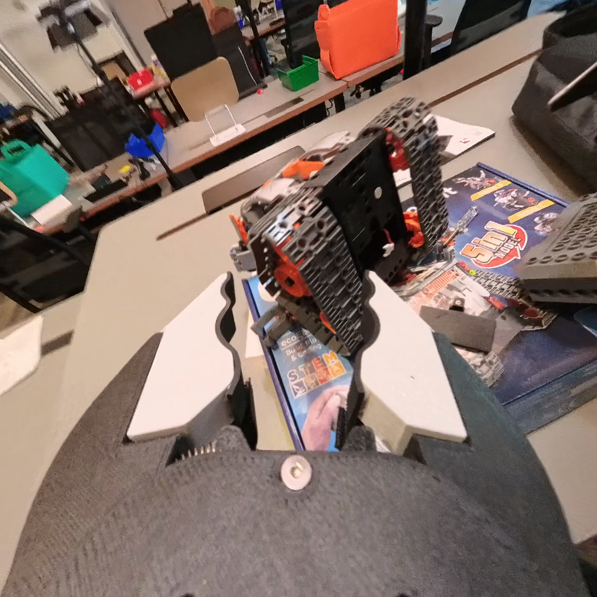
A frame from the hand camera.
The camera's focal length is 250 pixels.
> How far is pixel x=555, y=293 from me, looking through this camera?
Approximately 6.8 inches.
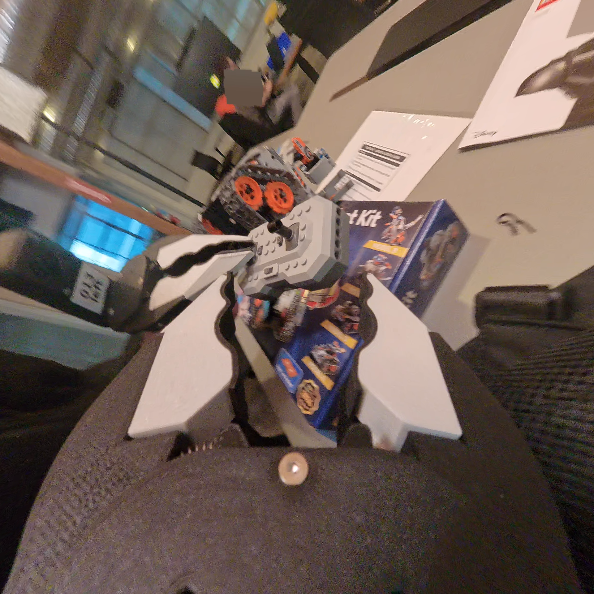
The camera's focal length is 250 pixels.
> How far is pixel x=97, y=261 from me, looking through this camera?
Approximately 182.5 inches.
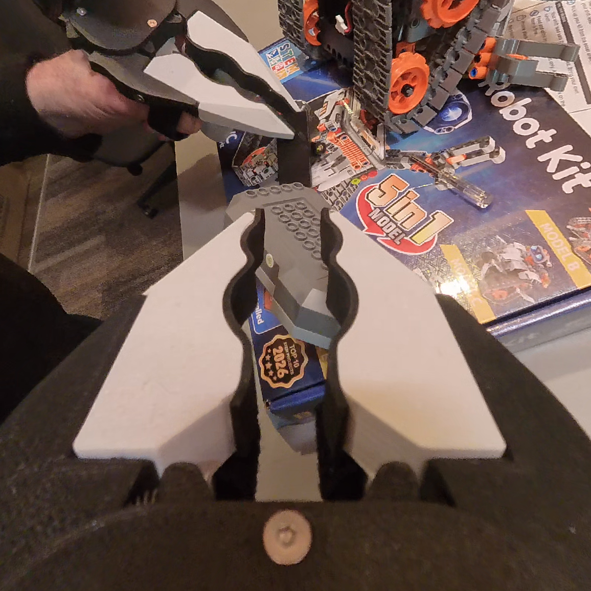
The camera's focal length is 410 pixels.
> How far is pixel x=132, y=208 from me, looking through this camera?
Approximately 77.7 inches.
